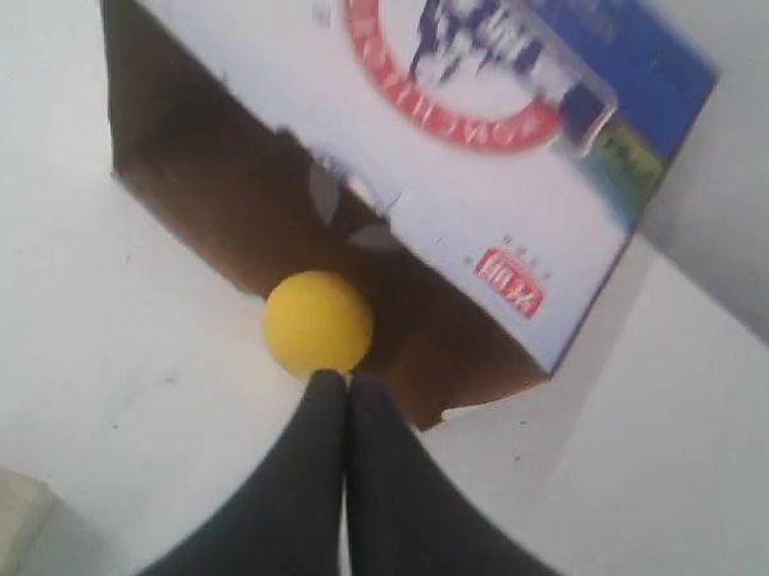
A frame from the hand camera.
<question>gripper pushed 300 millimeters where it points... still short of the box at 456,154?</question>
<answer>No.</answer>
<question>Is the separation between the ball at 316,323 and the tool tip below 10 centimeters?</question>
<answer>No.</answer>
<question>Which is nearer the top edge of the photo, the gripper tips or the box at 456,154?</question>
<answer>The box at 456,154.</answer>
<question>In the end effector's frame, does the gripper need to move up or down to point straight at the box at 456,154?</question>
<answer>Up.</answer>
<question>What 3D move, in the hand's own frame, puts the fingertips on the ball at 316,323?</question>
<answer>0.017 meters to the left; 0.059 meters down; 0.188 meters forward.</answer>
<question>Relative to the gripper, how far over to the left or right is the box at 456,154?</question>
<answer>0.047 meters to the right.</answer>
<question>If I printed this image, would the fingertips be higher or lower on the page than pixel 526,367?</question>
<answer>Lower.</answer>
